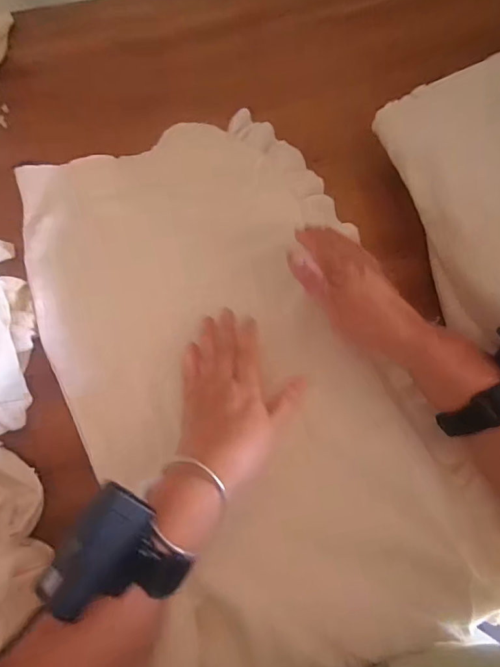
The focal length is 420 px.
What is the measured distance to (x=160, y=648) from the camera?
279mm

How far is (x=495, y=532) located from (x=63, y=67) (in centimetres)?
68.7

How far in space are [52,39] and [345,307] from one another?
517 mm

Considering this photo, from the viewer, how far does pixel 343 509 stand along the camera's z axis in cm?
32.6

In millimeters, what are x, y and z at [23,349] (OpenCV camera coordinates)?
(-202, 18, 407)

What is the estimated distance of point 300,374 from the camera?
0.354m

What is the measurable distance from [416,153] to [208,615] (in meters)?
0.421

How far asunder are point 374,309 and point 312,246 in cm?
8.9

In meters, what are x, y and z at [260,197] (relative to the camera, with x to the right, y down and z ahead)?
(0.014, -0.134, 0.442)

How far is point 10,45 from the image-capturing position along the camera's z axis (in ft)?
1.826

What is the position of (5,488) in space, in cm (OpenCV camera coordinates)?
(-19.4, 12.7, 35.0)

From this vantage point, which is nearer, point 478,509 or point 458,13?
point 478,509

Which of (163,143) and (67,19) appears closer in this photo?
(163,143)

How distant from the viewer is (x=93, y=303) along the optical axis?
399 mm

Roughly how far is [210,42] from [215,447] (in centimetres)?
55.4

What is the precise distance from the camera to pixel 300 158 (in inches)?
18.85

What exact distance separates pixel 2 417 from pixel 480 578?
40.5 cm

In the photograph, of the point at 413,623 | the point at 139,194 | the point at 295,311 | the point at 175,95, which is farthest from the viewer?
the point at 175,95

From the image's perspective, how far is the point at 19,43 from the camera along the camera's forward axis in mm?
559

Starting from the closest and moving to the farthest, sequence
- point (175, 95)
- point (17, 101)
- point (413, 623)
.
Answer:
point (413, 623) < point (17, 101) < point (175, 95)

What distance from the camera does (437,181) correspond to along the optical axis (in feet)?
1.200

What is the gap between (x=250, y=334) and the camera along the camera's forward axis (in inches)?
14.80

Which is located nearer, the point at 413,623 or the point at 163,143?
the point at 413,623
